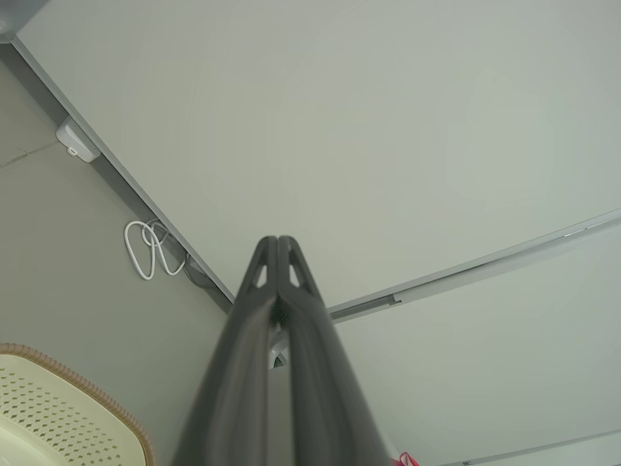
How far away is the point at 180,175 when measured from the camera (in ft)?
2.32

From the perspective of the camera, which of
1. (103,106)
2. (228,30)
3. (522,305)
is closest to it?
(228,30)

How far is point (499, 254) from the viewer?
85.0 centimetres

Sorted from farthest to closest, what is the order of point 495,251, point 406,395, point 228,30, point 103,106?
point 406,395
point 495,251
point 103,106
point 228,30

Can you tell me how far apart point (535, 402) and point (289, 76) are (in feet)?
4.66

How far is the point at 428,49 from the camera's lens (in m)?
0.58

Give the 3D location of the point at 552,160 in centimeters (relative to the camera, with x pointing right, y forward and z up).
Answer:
(52.4, 70.6, 15.9)

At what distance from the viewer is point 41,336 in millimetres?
476

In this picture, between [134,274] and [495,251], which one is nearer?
[134,274]

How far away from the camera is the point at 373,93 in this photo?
62.0 cm

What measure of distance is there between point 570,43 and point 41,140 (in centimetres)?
104.4

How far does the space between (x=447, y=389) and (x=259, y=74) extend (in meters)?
1.20

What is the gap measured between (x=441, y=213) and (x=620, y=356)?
2.917 feet

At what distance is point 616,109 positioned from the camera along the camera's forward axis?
64.4 centimetres

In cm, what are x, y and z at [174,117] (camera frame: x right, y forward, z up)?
(-28.4, 63.2, 24.2)

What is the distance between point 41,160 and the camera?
22.88 inches

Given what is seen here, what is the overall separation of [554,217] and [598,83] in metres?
0.31

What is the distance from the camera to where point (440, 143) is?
679 millimetres

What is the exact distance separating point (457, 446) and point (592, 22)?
5.151 ft

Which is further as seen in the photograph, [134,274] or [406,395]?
[406,395]

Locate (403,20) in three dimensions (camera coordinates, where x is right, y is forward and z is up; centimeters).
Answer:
(16.4, 55.1, 37.6)

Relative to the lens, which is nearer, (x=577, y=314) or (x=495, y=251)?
(x=495, y=251)

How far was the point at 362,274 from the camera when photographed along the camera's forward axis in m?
0.88
